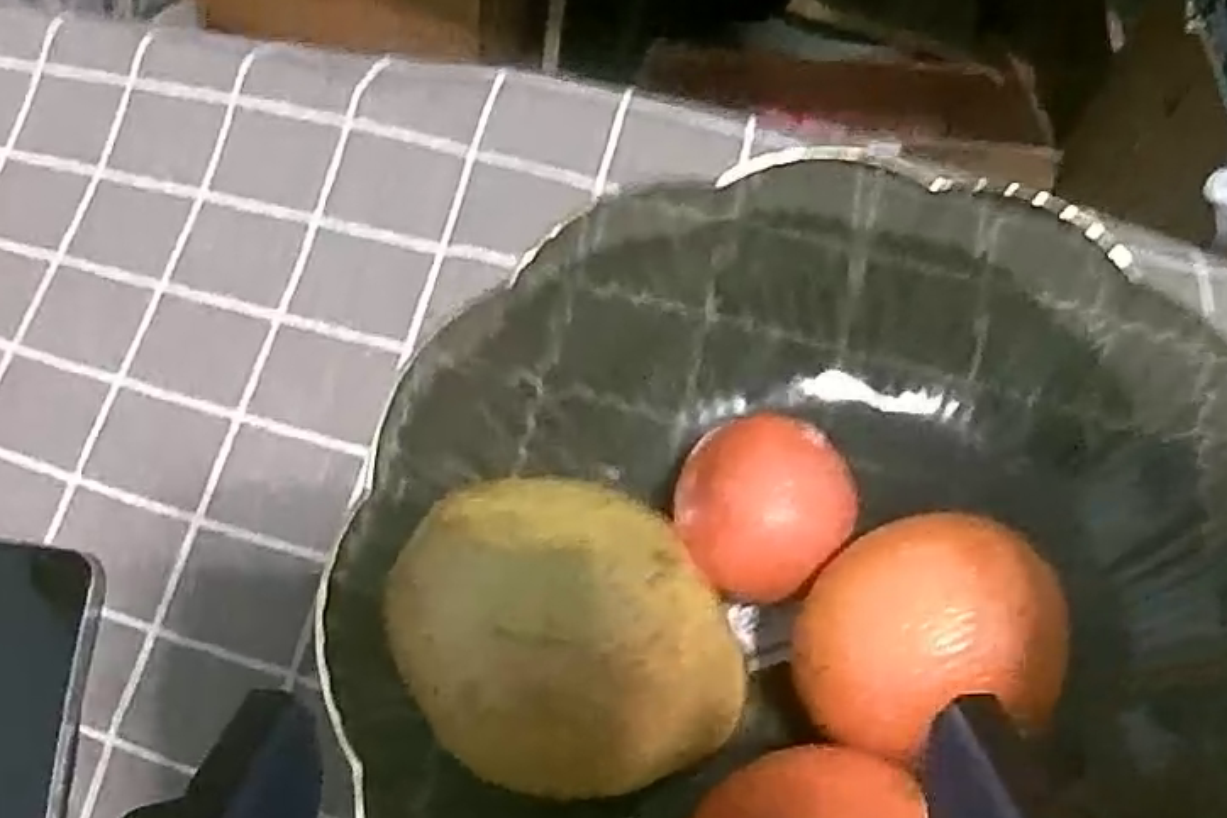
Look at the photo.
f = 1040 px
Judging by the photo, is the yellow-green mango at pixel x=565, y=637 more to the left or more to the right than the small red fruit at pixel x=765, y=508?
left
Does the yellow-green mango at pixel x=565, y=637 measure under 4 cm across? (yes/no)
no
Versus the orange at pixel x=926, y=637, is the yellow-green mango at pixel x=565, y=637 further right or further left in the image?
left
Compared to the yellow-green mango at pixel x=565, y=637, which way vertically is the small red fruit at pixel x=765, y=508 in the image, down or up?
up
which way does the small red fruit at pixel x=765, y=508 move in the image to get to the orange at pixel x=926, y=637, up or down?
down
